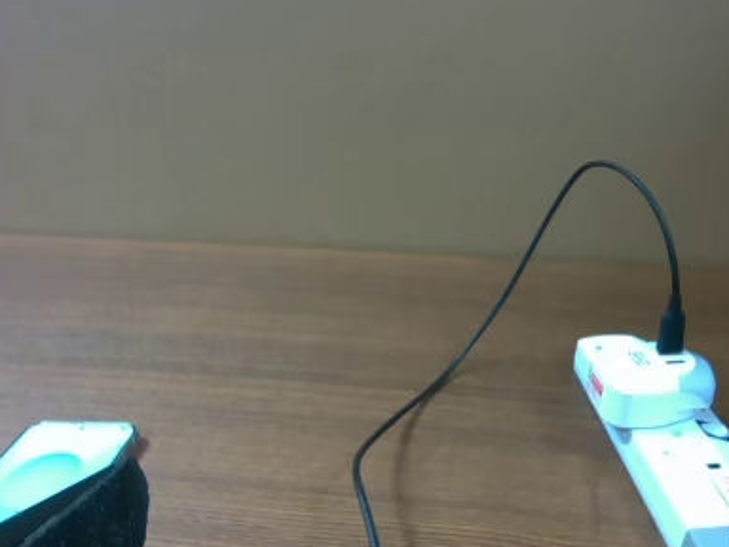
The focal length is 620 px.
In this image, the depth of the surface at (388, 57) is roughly 57 centimeters.
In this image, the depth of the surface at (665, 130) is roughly 55 centimeters.
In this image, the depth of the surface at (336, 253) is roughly 65 centimeters.
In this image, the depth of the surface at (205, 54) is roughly 60 centimeters.
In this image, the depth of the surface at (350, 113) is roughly 60 centimeters.
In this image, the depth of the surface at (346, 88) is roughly 59 centimeters.
